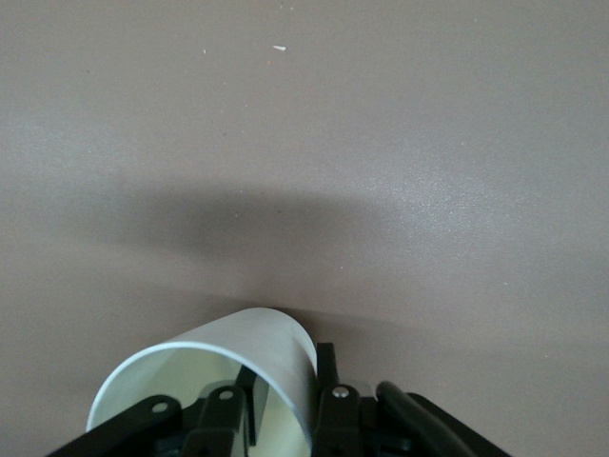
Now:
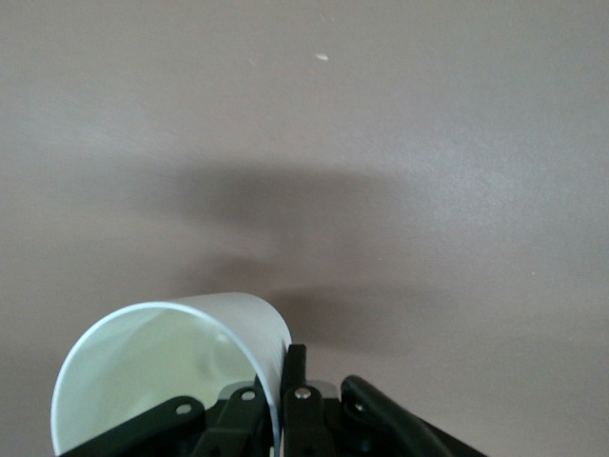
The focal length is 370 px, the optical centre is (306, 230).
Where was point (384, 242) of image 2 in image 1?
[347, 248]
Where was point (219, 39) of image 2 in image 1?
[169, 25]
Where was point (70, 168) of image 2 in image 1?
out of view
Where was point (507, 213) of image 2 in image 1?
[477, 217]
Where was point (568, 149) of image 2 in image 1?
[537, 149]
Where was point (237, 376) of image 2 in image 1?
hidden
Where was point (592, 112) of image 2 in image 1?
[559, 113]
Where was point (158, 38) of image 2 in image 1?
[101, 22]
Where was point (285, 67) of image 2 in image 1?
[241, 57]
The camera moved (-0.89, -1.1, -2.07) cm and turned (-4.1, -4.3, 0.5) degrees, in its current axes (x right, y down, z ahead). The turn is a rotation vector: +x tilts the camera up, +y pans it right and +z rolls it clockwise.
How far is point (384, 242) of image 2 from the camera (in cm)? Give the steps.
Match in image 1: (347, 248)
Lens distortion: small
Without the rotation = (347, 248) rotated by (4.1, 4.3, -0.5) degrees = (375, 221)
Disparity in y = 221 - 242 = -21 px
Pixels from centre = 221 - 230 = -9 px
Depth = (focal length * move down - pixels from centre * move ahead) / disparity = (370 * (-1.1) - (-9) * (-2.07)) / (-21) = (-407 - 18.63) / (-21) = -425.63 / (-21) = 20.3 cm
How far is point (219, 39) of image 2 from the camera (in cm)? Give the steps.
Match in image 1: (169, 25)
Lens distortion: small
Without the rotation = (169, 25) rotated by (4.1, 4.3, -0.5) degrees = (193, -4)
Disparity in y = -4 - 39 = -43 px
Pixels from centre = -4 - 230 = -234 px
Depth = (focal length * move down - pixels from centre * move ahead) / disparity = (370 * (-1.1) - (-234) * (-2.07)) / (-43) = (-407 - 484.38) / (-43) = -891.38 / (-43) = 20.7 cm
